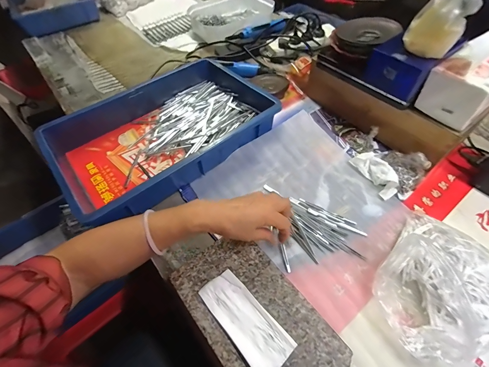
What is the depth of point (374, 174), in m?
0.467
